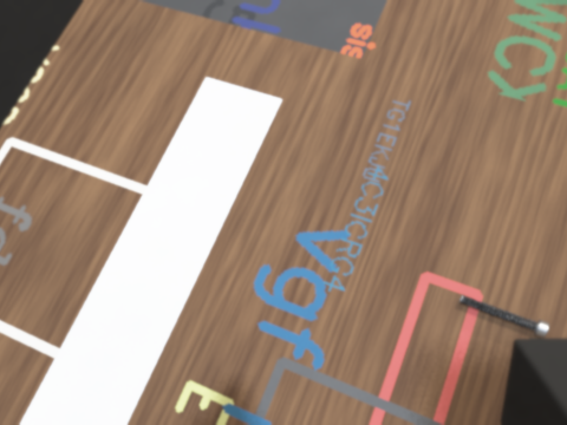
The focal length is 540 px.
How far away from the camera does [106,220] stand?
0.800 ft

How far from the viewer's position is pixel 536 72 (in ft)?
0.791

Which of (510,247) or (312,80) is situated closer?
(510,247)

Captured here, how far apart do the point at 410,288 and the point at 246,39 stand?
14.6cm

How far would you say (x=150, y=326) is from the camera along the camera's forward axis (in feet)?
0.732

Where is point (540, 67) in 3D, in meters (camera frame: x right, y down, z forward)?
(0.115, -0.065, 0.242)

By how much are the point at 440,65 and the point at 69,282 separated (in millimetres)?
191

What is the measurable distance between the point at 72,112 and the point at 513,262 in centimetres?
21.3

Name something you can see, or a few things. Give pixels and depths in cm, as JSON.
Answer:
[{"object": "bolt", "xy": [508, 316], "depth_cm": 20.1}]

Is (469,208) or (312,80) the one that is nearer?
(469,208)

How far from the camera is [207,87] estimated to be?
26.3cm

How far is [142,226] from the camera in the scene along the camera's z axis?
240 mm

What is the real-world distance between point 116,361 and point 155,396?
0.072ft

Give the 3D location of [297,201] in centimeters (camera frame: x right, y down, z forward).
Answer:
(0.6, -0.5, 23.4)

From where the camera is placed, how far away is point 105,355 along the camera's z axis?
0.221 metres

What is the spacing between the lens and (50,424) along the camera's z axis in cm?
21.4

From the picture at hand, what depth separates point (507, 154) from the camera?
0.229 metres
